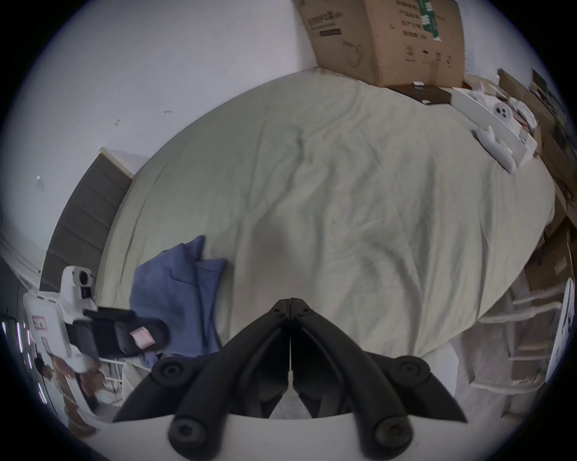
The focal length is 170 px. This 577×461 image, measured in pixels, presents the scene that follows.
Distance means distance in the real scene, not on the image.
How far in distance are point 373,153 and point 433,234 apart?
0.537 feet

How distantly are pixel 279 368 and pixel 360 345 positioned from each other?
0.385 ft

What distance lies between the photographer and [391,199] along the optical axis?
0.20m

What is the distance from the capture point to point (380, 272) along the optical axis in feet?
0.55

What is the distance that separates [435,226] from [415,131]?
22.2cm

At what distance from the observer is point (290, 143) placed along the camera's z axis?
1.045 feet

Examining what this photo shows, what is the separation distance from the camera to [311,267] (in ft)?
0.64

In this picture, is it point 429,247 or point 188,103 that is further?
point 188,103

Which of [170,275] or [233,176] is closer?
[170,275]

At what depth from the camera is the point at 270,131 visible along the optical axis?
0.37 m

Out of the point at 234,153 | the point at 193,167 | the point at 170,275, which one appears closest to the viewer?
the point at 170,275

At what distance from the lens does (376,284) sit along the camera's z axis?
0.16 meters

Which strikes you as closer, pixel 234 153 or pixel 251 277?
pixel 251 277

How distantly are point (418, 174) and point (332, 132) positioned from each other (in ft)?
0.59

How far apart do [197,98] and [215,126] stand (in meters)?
0.46

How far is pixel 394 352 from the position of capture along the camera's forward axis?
0.12m

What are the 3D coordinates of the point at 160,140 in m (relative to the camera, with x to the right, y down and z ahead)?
(-0.850, -0.602, 0.823)

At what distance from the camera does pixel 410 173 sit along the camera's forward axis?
20.7 centimetres

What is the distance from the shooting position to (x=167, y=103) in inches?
25.45

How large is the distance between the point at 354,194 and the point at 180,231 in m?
0.33

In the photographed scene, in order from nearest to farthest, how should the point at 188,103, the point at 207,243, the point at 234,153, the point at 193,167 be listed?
the point at 207,243 < the point at 234,153 < the point at 193,167 < the point at 188,103

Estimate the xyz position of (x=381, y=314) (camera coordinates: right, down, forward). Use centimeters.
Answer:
(9.7, 8.7, 14.7)

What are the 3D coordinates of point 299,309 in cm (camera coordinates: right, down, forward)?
(0.6, 4.6, 9.3)
